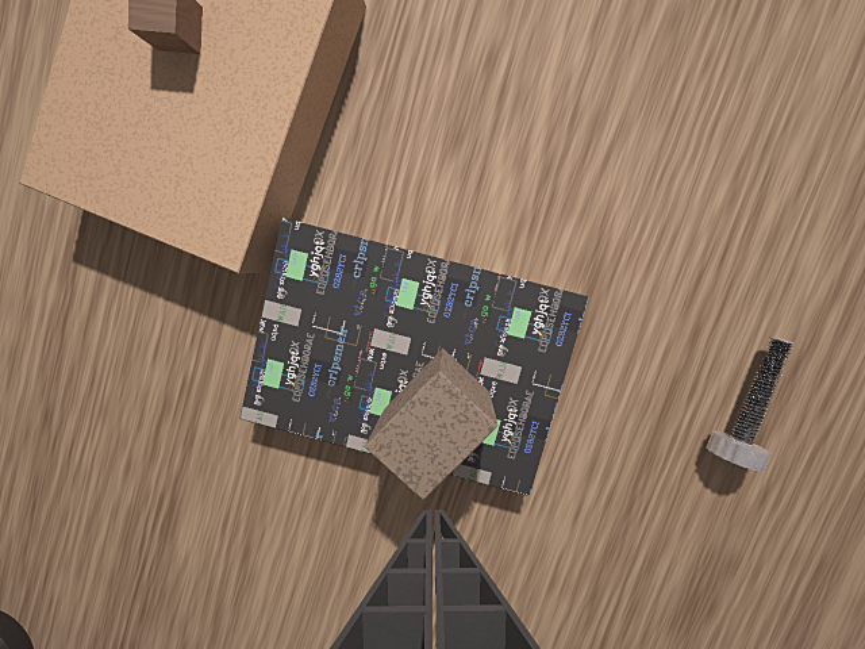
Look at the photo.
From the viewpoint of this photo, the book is 343 mm away.
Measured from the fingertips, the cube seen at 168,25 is 301 mm away.
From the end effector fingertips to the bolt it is 282 mm.
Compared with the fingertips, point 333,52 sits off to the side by 66 mm left.
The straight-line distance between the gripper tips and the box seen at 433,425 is 93 mm.
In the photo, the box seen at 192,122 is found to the left of the gripper.
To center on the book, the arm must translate left.
